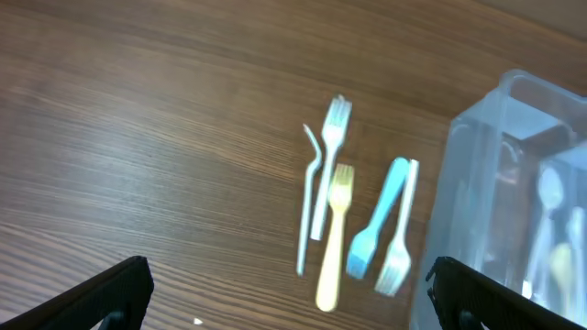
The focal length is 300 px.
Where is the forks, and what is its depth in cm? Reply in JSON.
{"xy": [337, 230], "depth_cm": 33.3}
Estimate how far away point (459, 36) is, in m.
0.454
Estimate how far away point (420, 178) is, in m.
0.373
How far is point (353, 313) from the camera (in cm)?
31.5
